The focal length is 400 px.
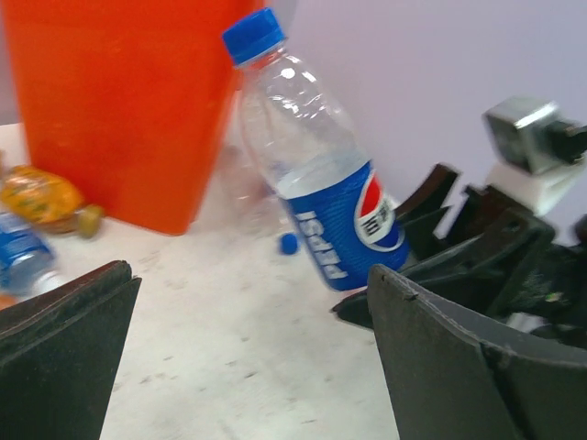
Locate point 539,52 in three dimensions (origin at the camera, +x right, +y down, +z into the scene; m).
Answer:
(0.387, -0.264, 0.656)

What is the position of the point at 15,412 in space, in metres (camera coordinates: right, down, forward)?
(-0.055, 0.038, 0.073)

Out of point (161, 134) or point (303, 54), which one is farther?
point (303, 54)

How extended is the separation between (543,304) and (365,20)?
0.72m

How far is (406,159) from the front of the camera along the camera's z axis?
847 millimetres

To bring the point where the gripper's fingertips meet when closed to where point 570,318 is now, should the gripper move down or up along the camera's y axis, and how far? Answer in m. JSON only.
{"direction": "down", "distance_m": 0.047}

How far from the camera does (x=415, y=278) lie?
234mm

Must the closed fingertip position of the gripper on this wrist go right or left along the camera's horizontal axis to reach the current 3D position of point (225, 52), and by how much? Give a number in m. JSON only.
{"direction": "left", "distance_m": 0.049}

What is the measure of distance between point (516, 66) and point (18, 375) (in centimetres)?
79.0

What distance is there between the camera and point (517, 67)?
2.230 ft

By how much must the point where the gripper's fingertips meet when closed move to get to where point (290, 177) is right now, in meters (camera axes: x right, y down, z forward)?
(0.015, -0.042, 0.073)

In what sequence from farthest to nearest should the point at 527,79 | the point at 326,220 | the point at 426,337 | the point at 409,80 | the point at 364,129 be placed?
the point at 364,129 → the point at 409,80 → the point at 527,79 → the point at 326,220 → the point at 426,337

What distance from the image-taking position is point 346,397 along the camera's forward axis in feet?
1.51

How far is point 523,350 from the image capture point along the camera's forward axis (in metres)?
0.07

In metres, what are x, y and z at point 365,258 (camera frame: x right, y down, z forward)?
(0.043, 0.024, 0.244)

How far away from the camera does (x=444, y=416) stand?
0.288 ft

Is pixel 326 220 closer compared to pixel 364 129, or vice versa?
pixel 326 220

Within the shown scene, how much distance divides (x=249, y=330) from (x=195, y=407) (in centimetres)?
11.4

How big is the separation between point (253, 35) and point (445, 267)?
0.16 m

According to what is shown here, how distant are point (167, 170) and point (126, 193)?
0.240ft

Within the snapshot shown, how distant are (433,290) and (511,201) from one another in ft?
0.26

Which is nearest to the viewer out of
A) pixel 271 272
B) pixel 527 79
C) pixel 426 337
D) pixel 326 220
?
pixel 426 337

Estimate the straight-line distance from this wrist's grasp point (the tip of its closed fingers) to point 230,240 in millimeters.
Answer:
436

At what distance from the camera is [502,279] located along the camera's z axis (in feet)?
0.75

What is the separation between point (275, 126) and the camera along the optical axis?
8.36 inches

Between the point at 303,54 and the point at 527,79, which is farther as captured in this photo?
the point at 303,54

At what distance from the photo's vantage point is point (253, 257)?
57.2 cm
